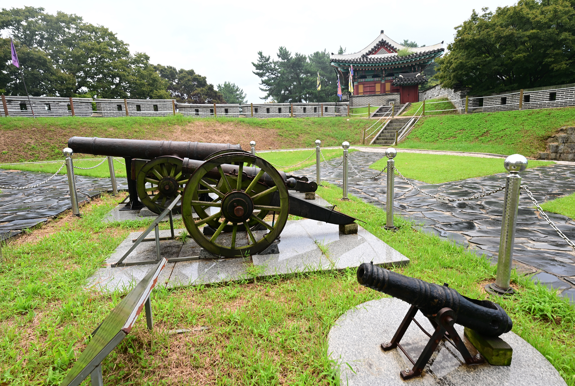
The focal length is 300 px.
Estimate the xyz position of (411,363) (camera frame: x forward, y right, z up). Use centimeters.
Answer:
(182, 75, -103)

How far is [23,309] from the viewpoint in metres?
2.51

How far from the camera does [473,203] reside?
598cm

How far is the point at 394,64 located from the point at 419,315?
36828 millimetres

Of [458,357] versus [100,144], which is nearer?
[458,357]

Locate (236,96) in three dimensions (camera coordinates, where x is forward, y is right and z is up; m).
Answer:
(57.91, -9.90, 18.70)

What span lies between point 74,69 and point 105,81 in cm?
357

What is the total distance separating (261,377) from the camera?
175cm

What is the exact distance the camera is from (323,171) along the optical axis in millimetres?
11547

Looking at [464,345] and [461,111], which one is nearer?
[464,345]

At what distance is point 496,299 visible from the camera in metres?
2.51

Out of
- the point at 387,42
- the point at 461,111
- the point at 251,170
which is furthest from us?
the point at 387,42

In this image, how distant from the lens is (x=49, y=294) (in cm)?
271

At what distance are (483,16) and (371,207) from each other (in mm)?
22976

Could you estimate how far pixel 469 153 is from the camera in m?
14.2

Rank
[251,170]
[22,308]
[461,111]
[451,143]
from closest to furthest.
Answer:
[22,308], [251,170], [451,143], [461,111]

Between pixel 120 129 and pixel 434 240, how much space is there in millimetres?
20987

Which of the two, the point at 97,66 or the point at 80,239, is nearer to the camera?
the point at 80,239

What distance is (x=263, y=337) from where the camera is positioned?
6.88 ft

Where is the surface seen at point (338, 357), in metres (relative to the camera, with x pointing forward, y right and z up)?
(1.88, 0.32, -1.03)

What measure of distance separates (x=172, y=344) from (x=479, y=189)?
7.11 metres

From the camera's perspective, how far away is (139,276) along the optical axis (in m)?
3.01

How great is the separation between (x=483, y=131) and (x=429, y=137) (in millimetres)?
2866
